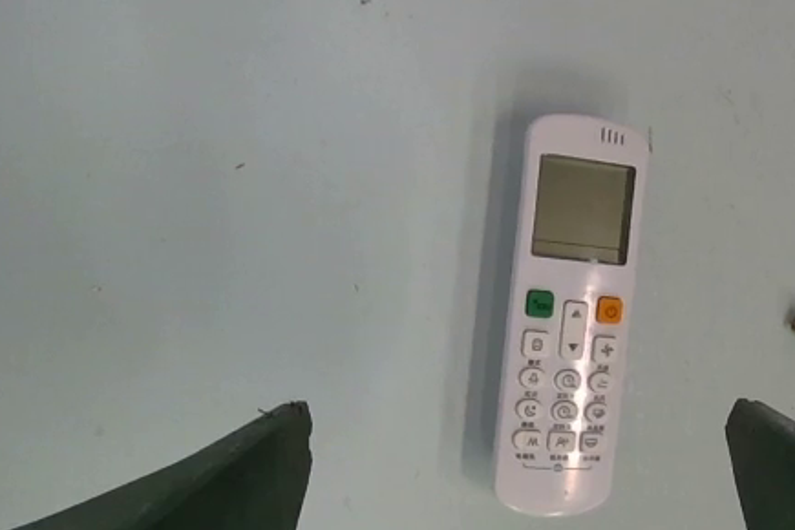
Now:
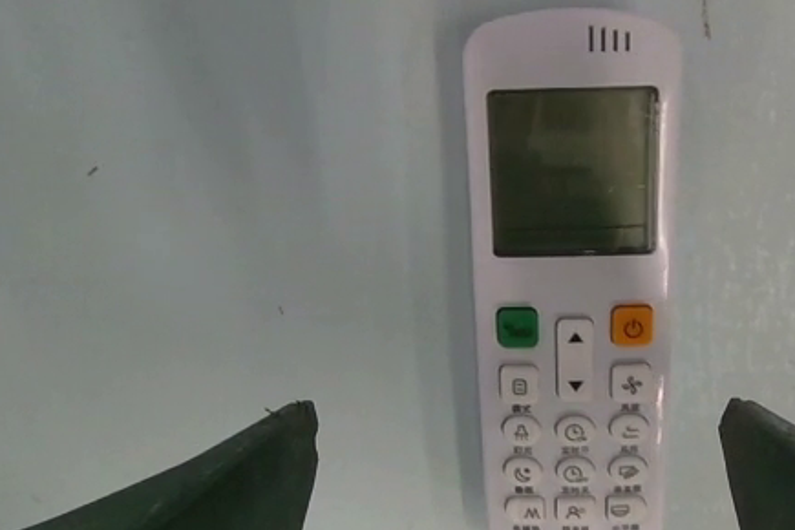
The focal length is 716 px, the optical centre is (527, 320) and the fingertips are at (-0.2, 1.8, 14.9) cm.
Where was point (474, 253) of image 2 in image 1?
[518, 252]
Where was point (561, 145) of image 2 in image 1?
[579, 192]
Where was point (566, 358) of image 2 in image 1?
[568, 327]
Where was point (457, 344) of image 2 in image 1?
[479, 326]
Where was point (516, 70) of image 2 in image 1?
[558, 144]
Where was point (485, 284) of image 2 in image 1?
[523, 272]
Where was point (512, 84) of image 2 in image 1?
[556, 152]
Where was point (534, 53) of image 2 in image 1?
[570, 137]
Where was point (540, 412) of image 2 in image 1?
[546, 365]
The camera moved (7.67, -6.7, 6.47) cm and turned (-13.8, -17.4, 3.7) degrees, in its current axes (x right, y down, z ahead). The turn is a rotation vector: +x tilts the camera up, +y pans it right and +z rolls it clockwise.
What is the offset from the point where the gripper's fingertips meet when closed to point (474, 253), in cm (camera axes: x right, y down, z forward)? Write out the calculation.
Same point in image 1: (518, 252)
Lens distortion: small
With the camera's turn undone = (518, 252) rotated by (13.8, 17.4, -3.7) degrees = (737, 55)
Parallax in x = 737 - 474 = 263 px
Pixels from centre = 737 - 527 = 210 px
Depth = (focal length * move right - pixels from centre * move ahead) / parallax = (716 * 7.67 - 210 * 6.47) / 263 = (5491.72 - 1358.7) / 263 = 4133.02 / 263 = 15.7 cm
Right of the camera = (x - centre x) * depth / focal length = (474 - 527) * 15.7 / 716 = -1.2 cm
Down from the camera = (y - centre y) * depth / focal length = (253 - 320) * 15.7 / 716 = -1.5 cm
Offset = (right, down, depth) - fingertips = (-1.2, -1.5, 15.7) - (-0.2, 1.8, 14.9) = (-1.0, -3.3, 0.8) cm
Would closing now pinch that exact spot? no
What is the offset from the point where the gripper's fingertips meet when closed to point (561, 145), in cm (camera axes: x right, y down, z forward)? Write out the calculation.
Same point in image 1: (579, 192)
Lens distortion: small
With the camera's turn undone = (579, 192) rotated by (13.8, 17.4, -3.7) degrees = (809, -28)
Parallax in x = 809 - 561 = 248 px
Pixels from centre = 809 - 527 = 282 px
Depth = (focal length * move right - pixels from centre * move ahead) / parallax = (716 * 7.67 - 282 * 6.47) / 248 = (5491.72 - 1824.54) / 248 = 3667.18 / 248 = 14.8 cm
Right of the camera = (x - centre x) * depth / focal length = (561 - 527) * 14.8 / 716 = 0.7 cm
Down from the camera = (y - centre y) * depth / focal length = (145 - 320) * 14.8 / 716 = -3.6 cm
Offset = (right, down, depth) - fingertips = (0.7, -3.6, 14.8) - (-0.2, 1.8, 14.9) = (0.9, -5.4, -0.1) cm
Would closing now pinch that exact spot? no
